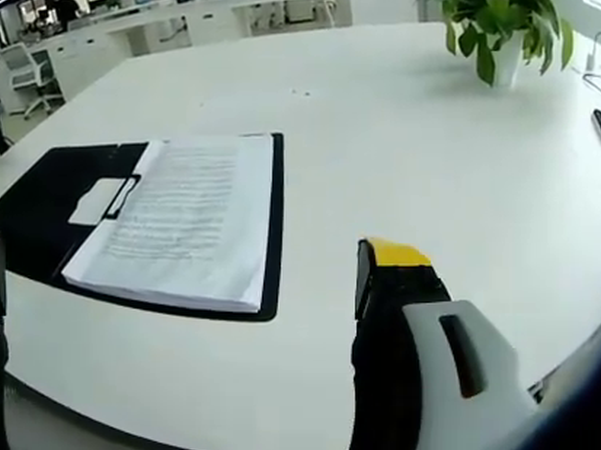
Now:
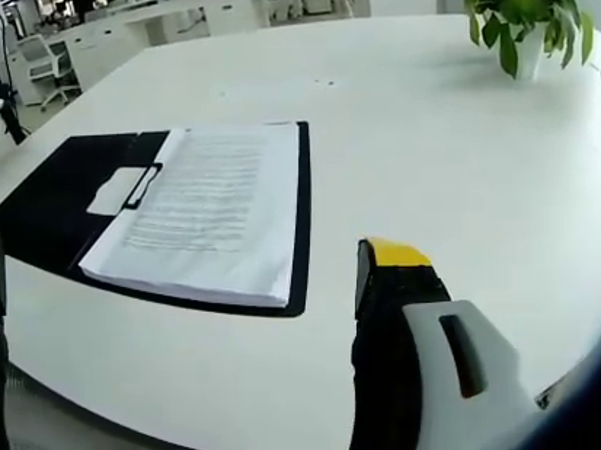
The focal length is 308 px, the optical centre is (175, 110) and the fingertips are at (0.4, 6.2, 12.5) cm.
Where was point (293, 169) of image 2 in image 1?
[266, 180]
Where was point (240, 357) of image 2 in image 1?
[217, 360]
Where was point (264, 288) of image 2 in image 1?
[237, 294]
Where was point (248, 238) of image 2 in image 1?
[222, 246]
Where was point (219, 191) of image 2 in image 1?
[194, 201]
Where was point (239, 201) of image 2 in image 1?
[214, 211]
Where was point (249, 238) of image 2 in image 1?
[223, 246]
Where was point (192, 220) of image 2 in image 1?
[169, 230]
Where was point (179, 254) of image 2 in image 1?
[157, 262]
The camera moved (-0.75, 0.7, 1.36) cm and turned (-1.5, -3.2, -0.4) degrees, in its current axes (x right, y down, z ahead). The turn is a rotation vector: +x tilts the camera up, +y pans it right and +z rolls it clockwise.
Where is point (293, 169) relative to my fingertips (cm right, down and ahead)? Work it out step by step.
Match in image 1: (266, 180)
Lens distortion: small
Without the rotation = (266, 180) rotated by (1.5, 3.2, 0.4) degrees = (284, 173)
Disparity in x = 284 - 293 = -9 px, too small to triangulate
Depth by eye: about 35.5 cm
Right of the camera: about 14.5 cm
Down from the camera: about 7.3 cm
From the fingertips = (right, down, depth) - fingertips = (14.5, 7.3, 35.5) - (0.4, 6.2, 12.5) = (14.1, 1.1, 23.0) cm
Between the fingers? no
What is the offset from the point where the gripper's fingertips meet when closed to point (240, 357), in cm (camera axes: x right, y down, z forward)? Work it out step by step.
Match in image 1: (217, 360)
Lens distortion: too large to triangulate
Depth by eye: about 17.8 cm
Right of the camera: about 5.1 cm
Down from the camera: about 19.2 cm
From the fingertips = (right, down, depth) - fingertips = (5.1, 19.2, 17.8) - (0.4, 6.2, 12.5) = (4.7, 13.0, 5.3) cm
Between the fingers? no
